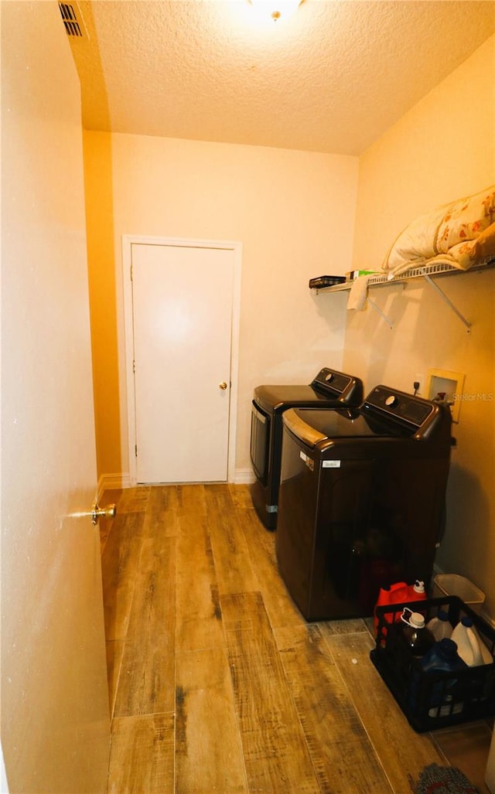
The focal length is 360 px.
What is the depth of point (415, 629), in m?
1.40
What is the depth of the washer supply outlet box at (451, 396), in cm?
188.9
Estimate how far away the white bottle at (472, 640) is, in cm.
133.8
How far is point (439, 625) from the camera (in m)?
1.44
